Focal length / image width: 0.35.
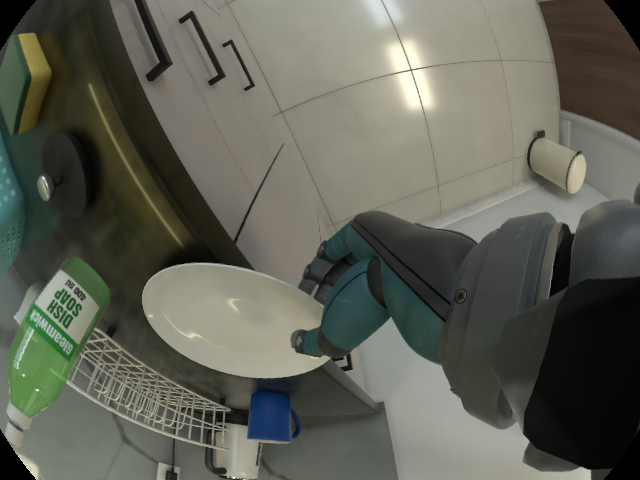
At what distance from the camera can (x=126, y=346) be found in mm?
259

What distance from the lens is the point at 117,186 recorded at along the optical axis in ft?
0.38

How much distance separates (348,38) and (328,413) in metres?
1.30

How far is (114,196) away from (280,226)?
0.32 m

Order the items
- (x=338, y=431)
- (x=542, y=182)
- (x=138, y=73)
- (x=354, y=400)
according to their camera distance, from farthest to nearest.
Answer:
(x=542, y=182), (x=338, y=431), (x=354, y=400), (x=138, y=73)

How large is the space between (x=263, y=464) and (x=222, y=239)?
85.4 centimetres

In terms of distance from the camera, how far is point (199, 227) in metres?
0.15

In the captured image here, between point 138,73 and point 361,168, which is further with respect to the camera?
point 361,168

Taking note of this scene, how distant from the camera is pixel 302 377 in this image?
11.58 inches

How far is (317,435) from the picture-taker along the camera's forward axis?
54.4cm

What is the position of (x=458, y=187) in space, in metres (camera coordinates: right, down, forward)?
(0.767, -0.291, 1.054)

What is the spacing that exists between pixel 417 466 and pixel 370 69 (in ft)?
4.61

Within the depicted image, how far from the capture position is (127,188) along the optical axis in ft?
0.39

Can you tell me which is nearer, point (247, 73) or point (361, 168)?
point (247, 73)

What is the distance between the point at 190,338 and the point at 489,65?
1.49 m

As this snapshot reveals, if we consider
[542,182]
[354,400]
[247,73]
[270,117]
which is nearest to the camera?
[354,400]

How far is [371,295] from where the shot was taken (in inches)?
3.38

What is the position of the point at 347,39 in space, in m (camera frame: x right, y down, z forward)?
(0.112, -0.816, 0.648)

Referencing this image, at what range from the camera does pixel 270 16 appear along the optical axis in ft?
1.86

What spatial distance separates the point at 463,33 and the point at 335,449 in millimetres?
1763

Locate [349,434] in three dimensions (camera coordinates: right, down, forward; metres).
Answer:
(0.094, 0.617, 0.517)

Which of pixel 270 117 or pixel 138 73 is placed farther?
pixel 270 117

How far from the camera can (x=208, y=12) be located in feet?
1.16
